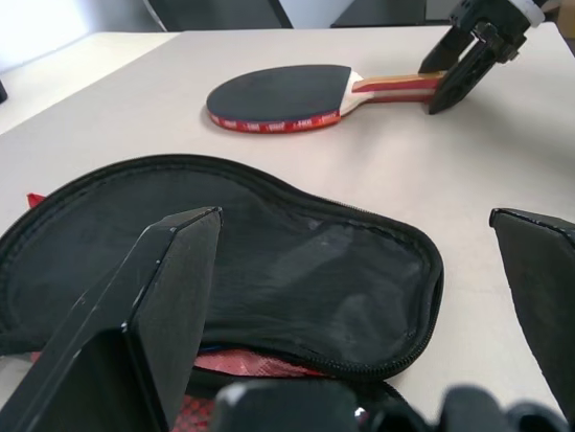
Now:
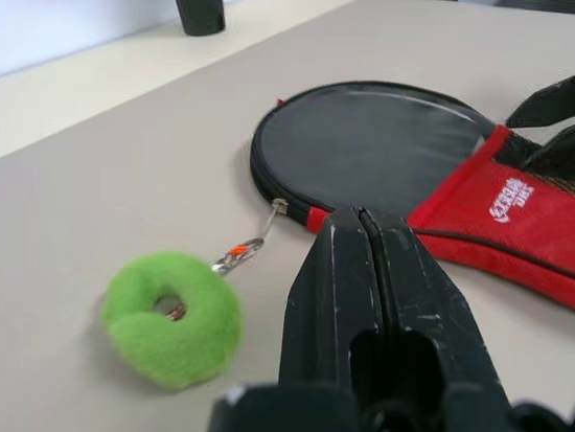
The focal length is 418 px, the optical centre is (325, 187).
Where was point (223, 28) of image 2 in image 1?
[4, 99]
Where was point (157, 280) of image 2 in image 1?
out of view
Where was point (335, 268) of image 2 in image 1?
on the gripper
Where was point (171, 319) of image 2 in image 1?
out of view
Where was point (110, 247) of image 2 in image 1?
out of view
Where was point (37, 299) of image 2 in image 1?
out of view
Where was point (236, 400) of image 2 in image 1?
on the gripper
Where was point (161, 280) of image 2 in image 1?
out of view
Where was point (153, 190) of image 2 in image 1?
out of view
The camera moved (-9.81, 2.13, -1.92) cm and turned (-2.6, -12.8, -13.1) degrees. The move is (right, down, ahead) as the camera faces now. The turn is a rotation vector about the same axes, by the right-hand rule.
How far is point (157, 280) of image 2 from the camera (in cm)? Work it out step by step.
In image 1: out of view, so can't triangulate
Depth ≈ 20.9 cm
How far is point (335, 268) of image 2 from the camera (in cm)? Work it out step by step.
In image 1: it moves with the camera, so can't triangulate
Depth ≈ 6.8 cm
